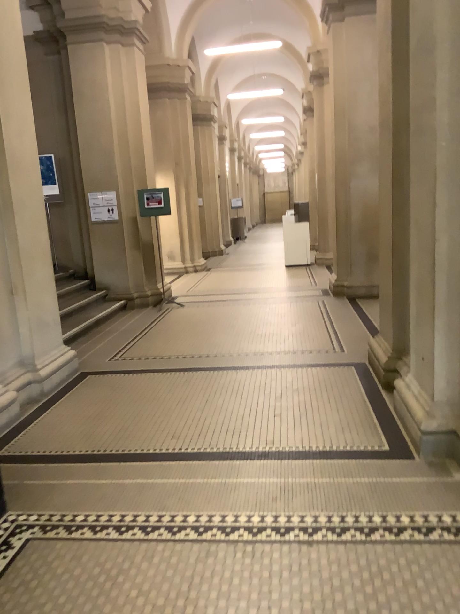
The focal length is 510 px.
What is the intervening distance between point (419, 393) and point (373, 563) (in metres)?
1.21

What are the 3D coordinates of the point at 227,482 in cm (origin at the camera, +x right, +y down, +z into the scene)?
(-2, 96, 275)

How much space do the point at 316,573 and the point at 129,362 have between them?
3.25 metres

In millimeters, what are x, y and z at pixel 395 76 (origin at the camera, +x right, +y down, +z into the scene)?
(1159, -1609, 3582)

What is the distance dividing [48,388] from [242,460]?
205 centimetres

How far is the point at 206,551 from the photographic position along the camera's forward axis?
2201 mm

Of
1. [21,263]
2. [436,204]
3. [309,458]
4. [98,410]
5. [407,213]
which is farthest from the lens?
[21,263]

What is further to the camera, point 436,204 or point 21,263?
point 21,263

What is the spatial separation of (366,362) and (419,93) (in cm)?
244

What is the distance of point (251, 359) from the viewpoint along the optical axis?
486 cm

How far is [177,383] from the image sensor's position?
4363 mm

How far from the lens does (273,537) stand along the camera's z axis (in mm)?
2268

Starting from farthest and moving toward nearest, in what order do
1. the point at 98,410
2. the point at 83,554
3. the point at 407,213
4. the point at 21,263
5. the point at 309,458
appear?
the point at 21,263, the point at 98,410, the point at 407,213, the point at 309,458, the point at 83,554

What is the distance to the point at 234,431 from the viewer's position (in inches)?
132

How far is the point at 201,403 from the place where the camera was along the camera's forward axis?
3.91 meters

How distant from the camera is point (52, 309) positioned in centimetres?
457

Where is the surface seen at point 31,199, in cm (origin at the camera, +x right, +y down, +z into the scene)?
(-163, -86, 414)

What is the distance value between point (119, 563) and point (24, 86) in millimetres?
3661

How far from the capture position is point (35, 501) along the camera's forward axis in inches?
104

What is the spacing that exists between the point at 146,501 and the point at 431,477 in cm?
149

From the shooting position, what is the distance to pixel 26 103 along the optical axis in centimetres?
410

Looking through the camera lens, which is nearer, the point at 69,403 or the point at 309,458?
the point at 309,458

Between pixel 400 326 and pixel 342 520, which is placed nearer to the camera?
pixel 342 520
